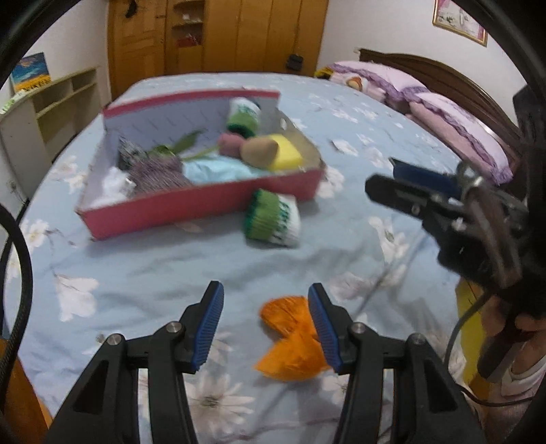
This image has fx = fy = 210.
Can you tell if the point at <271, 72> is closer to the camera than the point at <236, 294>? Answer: No.
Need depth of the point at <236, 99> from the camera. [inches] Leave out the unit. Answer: 10.0
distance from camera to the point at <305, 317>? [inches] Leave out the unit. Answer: 5.7
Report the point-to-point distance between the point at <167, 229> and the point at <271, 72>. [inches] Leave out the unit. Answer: 117.9
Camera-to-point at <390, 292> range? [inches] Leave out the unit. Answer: 7.4
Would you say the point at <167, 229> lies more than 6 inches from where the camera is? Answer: Yes.
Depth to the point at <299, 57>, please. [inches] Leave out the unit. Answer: 81.2
